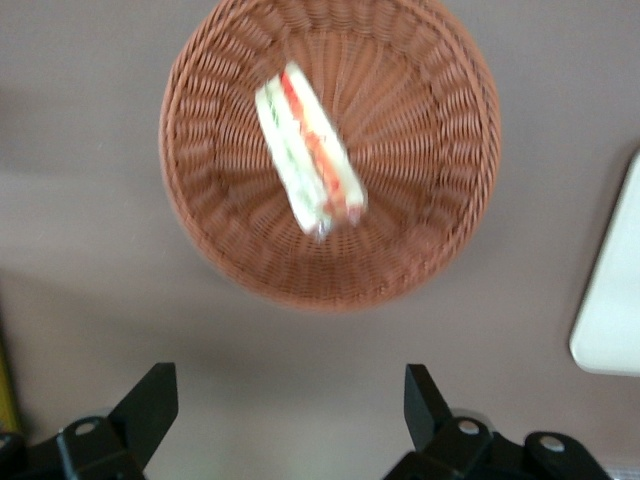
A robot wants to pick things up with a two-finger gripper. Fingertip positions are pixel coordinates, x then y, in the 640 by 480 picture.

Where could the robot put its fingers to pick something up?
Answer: [[285, 209], [364, 160]]

